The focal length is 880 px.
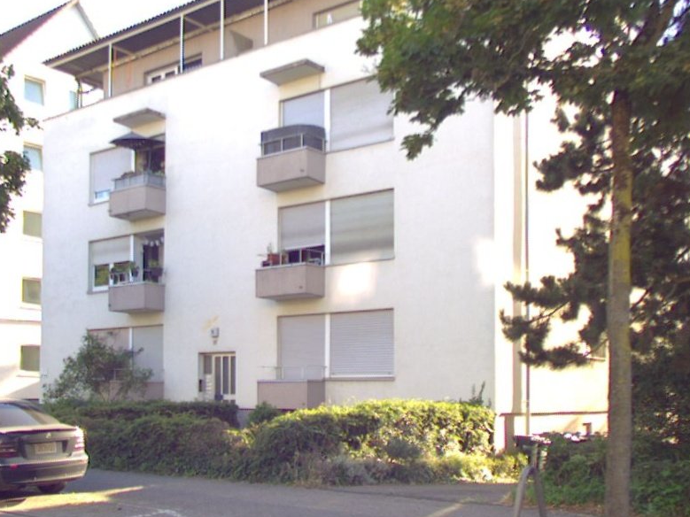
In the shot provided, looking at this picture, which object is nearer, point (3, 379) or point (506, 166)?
point (506, 166)

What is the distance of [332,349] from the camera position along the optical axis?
72.8ft

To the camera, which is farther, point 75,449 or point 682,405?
point 682,405

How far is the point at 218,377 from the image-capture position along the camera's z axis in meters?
24.6

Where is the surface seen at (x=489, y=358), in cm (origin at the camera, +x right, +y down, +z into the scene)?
(311, 213, 1969)

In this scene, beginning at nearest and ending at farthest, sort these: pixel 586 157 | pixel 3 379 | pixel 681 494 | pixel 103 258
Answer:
pixel 681 494, pixel 586 157, pixel 103 258, pixel 3 379

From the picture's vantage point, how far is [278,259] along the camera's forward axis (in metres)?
22.9

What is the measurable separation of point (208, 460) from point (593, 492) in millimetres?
6258

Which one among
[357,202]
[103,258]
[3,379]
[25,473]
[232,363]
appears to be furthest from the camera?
[3,379]

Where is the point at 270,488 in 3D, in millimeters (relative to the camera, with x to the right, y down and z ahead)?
(-1108, 3312, 12844)

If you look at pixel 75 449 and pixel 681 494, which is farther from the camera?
pixel 75 449

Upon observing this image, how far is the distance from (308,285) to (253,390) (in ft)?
11.5

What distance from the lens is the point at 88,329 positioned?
27.6 metres

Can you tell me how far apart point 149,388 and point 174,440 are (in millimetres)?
10220

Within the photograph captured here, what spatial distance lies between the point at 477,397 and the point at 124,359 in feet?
38.1

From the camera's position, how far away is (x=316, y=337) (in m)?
22.5

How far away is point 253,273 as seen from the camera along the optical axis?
23.8 m

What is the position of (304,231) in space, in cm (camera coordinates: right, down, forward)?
(-109, -66, 2317)

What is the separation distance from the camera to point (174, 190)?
25.9 metres

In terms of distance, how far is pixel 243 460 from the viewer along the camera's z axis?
45.5 feet

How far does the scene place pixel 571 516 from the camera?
10530 mm

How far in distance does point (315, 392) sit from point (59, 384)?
29.3 ft

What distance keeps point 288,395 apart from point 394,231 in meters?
4.65
